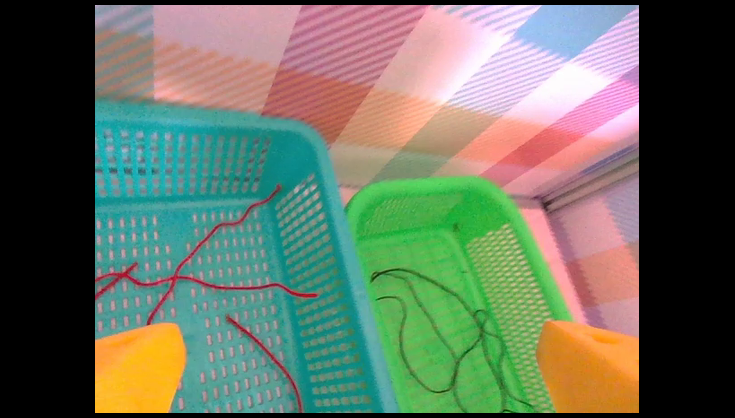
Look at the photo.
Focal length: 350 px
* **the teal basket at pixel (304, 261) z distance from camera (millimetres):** 343
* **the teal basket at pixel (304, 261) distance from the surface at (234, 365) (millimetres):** 112
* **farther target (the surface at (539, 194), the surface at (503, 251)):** surface at (539, 194)
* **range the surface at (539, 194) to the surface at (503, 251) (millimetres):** 292
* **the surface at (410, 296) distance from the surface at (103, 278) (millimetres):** 320
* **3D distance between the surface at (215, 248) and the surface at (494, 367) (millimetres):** 368
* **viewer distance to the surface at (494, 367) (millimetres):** 451
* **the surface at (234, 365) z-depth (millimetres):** 315
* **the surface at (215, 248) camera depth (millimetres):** 349
